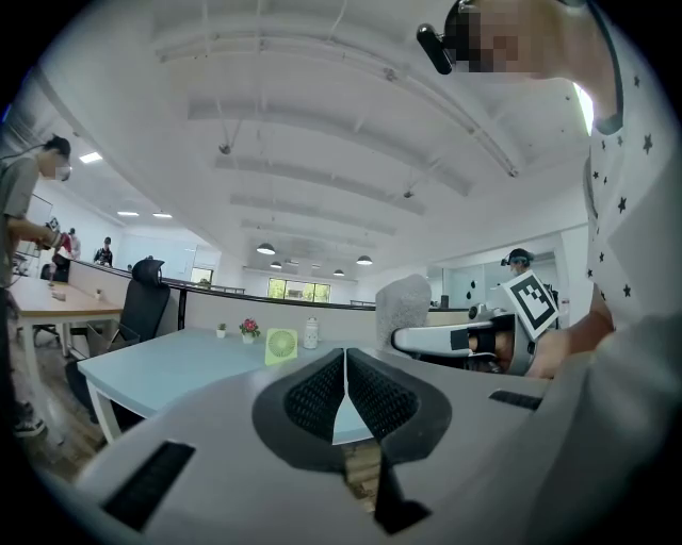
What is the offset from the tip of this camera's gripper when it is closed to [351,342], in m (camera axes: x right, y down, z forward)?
(0.059, 0.462, 0.985)

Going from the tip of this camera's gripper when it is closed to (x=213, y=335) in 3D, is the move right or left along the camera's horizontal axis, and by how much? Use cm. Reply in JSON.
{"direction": "left", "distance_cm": 76.8}

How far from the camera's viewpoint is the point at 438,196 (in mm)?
3472

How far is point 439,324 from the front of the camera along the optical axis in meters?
1.409

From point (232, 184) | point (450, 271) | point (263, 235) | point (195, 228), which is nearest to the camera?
point (195, 228)

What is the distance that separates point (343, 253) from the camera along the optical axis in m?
6.400

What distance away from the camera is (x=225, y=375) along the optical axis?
419 millimetres

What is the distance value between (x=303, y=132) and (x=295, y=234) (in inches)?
142.18

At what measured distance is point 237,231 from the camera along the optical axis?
5016 millimetres

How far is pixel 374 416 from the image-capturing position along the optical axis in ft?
0.227

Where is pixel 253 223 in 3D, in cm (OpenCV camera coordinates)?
(-304.2, -163.7, 499.8)

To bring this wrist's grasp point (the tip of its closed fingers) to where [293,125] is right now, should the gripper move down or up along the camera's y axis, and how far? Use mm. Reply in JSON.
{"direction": "up", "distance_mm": 2254}

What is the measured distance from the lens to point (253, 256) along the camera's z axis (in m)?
5.741

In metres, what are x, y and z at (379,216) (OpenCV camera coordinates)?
(1.169, -1.665, 4.736)

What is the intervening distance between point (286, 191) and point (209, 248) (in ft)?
10.479

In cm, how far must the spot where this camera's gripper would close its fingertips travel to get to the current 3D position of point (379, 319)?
8.3

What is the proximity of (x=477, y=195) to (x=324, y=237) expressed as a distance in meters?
4.840

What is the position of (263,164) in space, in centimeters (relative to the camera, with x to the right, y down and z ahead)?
(-173.7, -237.0, 299.6)

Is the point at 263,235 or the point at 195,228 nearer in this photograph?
the point at 195,228

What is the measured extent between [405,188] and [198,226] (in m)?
4.906

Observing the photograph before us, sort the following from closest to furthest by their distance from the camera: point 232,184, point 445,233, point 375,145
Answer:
point 375,145 → point 232,184 → point 445,233

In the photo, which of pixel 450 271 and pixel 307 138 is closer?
pixel 307 138

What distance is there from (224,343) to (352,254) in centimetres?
594.1

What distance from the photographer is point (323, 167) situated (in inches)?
124.05

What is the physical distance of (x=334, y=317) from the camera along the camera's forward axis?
3.708 feet

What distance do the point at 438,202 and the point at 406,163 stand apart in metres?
1.909

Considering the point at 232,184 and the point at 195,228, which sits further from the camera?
the point at 232,184
